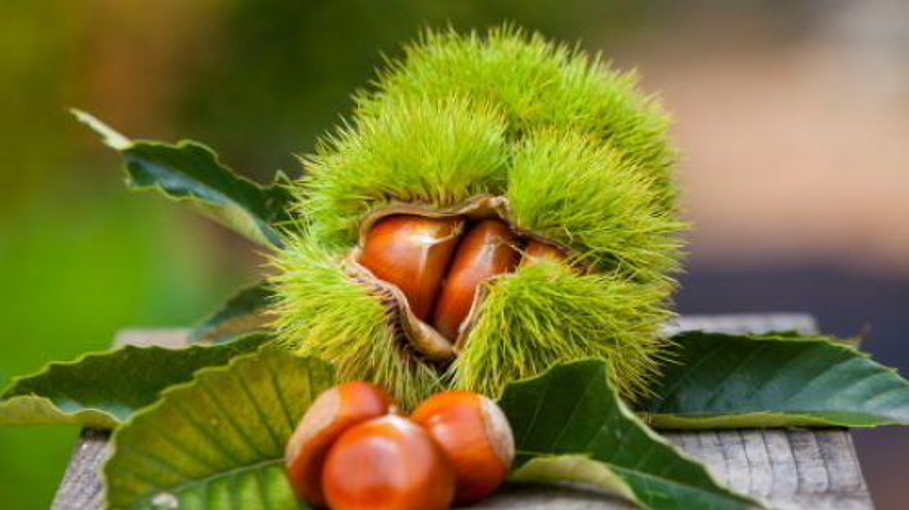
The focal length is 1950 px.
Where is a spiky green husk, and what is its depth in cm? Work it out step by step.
Pixel: (546, 183)
Edge pixels: (275, 262), (667, 170)
Apparent span = sqrt((667 - 275)^2 + (262 - 170)^2) = 403 px
Real span ≈ 9.0 cm
Depth = focal length * real span / apparent span = 1950 * 9.0 / 403 = 43.5 cm
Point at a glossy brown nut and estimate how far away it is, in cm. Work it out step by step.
Pixel: (327, 430)
Edge pixels: (291, 484), (365, 383)
Apparent span = sqrt((365 - 291)^2 + (484 - 383)^2) = 125 px
Real span ≈ 2.5 cm
Depth = focal length * real span / apparent span = 1950 * 2.5 / 125 = 39.0 cm
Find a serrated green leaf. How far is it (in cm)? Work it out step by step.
Pixel: (201, 182)
Edge pixels: (74, 113), (286, 221)
Apparent span = sqrt((286 - 74)^2 + (221 - 113)^2) = 238 px
Real span ≈ 6.1 cm
Depth = focal length * real span / apparent span = 1950 * 6.1 / 238 = 50.0 cm
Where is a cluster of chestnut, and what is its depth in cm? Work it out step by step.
Pixel: (445, 262)
Edge pixels: (360, 262), (563, 257)
Apparent span = sqrt((563 - 360)^2 + (262 - 257)^2) = 203 px
Real span ≈ 4.5 cm
Depth = focal length * real span / apparent span = 1950 * 4.5 / 203 = 43.2 cm
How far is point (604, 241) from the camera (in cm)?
43.0
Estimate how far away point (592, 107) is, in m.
0.463
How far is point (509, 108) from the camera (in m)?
0.458
